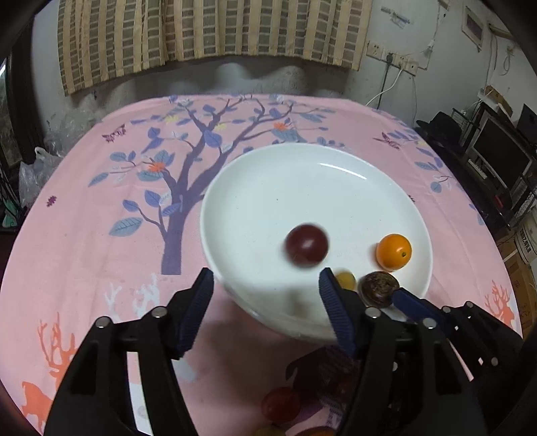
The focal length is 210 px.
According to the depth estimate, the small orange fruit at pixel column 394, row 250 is 6.6 inches from the camera.
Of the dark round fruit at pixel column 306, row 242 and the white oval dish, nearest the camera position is the dark round fruit.
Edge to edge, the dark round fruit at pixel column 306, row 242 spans 1.4 inches.
